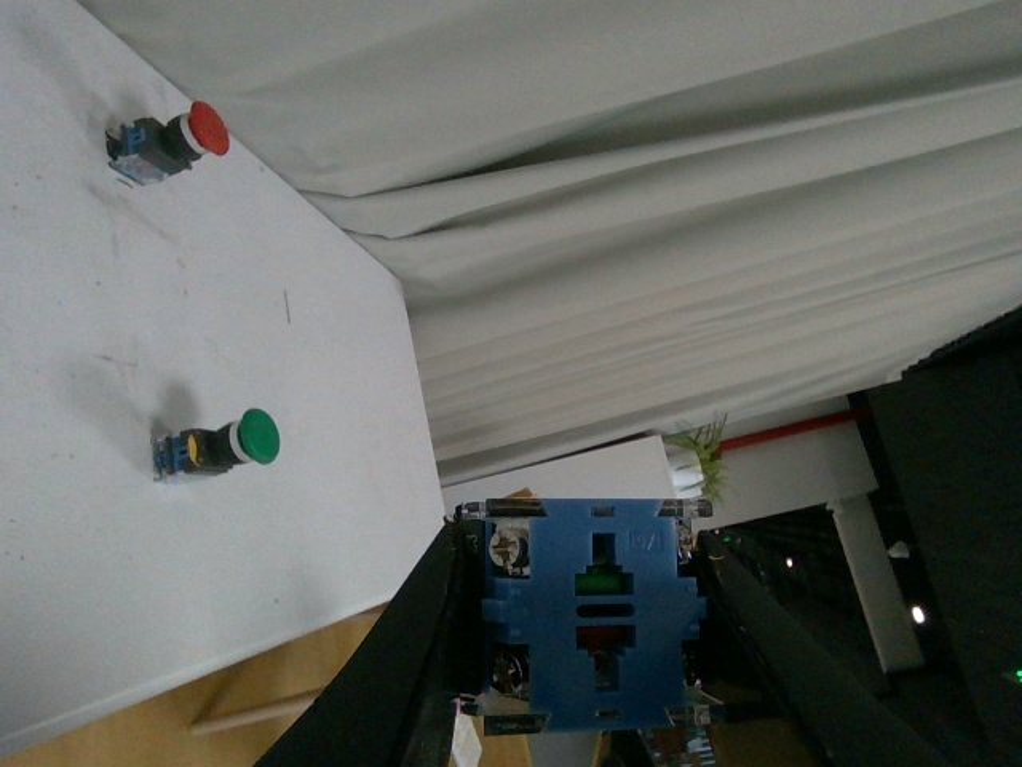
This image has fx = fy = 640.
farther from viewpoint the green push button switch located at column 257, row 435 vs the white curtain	The white curtain
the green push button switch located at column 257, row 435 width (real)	1.1 in
